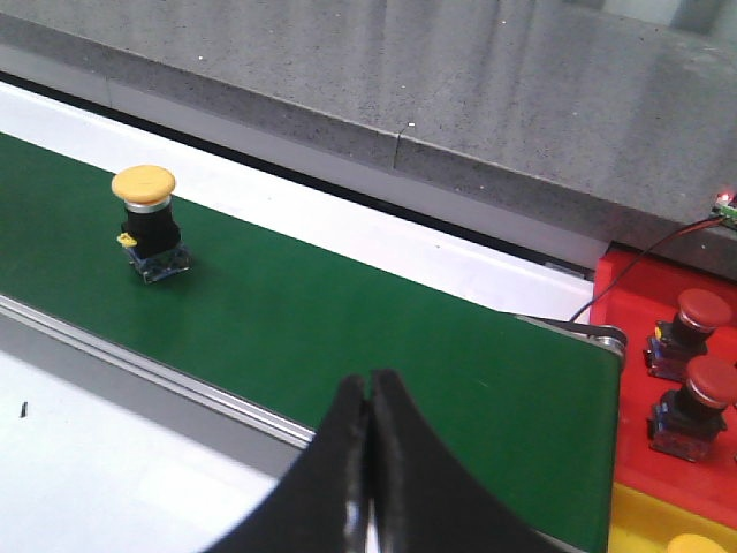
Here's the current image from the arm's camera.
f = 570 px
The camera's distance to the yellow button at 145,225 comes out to 0.364 meters.
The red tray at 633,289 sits 0.542 meters from the camera.
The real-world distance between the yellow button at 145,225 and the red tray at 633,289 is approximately 0.436 meters.
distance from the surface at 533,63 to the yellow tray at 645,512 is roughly 0.551 meters
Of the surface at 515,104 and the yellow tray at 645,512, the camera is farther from the surface at 515,104.
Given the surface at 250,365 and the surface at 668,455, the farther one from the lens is the surface at 668,455.
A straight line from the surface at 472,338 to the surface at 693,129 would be 0.427 meters long.
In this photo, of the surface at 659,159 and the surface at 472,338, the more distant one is the surface at 659,159.
